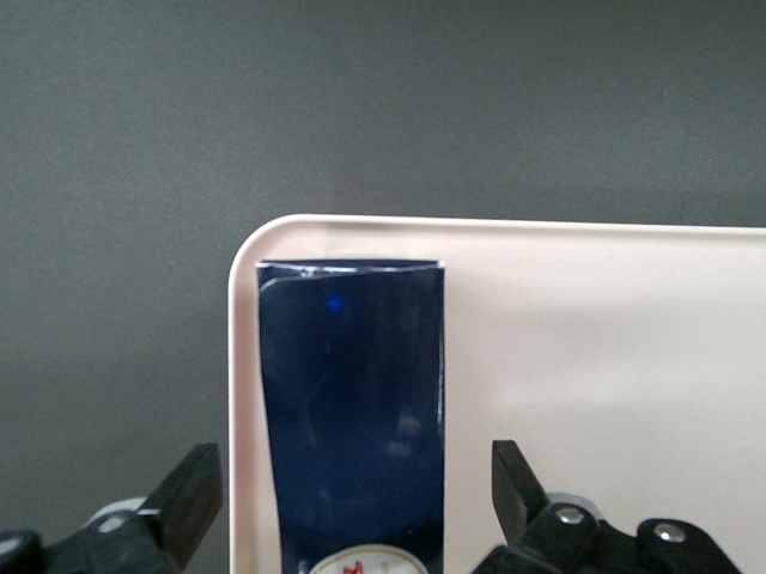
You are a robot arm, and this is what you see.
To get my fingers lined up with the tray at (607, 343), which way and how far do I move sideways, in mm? 121mm to the right
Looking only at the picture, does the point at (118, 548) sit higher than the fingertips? no
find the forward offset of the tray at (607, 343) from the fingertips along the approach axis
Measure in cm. 6.6cm
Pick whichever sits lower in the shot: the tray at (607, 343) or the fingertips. the fingertips
